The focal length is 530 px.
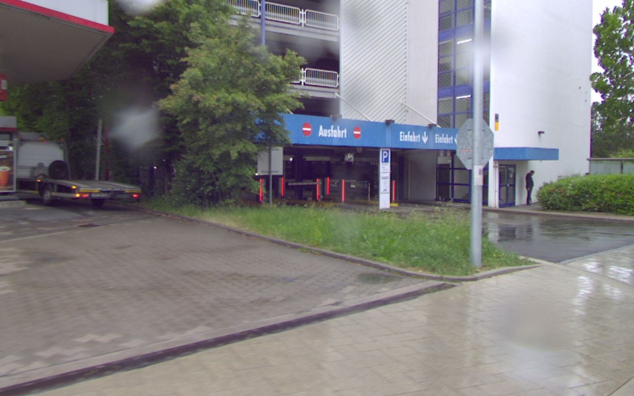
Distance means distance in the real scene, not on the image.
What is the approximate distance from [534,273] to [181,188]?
35.6ft

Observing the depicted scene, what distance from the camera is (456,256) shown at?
8323mm

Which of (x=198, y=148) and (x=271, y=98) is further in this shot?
(x=198, y=148)

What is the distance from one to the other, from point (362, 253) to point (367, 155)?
73.4ft

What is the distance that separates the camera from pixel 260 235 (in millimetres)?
10726

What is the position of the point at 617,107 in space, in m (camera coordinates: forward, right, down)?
(28.70, 15.25, -4.47)

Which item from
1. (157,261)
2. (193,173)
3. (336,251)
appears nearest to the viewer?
(157,261)

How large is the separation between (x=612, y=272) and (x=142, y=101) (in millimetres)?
14801

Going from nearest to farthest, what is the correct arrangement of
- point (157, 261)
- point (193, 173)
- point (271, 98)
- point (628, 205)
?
point (157, 261)
point (271, 98)
point (193, 173)
point (628, 205)

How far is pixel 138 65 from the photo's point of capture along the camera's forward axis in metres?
18.7

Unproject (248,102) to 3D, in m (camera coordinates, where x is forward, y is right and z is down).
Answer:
(12.72, -1.69, -2.24)

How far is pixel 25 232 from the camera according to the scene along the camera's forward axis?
1020 centimetres

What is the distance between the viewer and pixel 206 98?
42.0 ft

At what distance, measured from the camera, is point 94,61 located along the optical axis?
19.8m

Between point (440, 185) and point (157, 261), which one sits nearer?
point (157, 261)

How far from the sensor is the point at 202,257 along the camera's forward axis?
8155 millimetres

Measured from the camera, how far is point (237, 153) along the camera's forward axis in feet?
46.8

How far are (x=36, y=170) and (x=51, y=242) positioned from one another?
10.3 metres

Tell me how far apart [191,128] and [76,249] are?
7.04m

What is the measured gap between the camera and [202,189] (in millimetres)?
15415

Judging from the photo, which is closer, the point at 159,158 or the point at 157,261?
the point at 157,261

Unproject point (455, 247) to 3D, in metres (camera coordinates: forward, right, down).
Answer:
(8.67, 2.15, 0.75)

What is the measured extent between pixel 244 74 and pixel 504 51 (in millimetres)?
17726
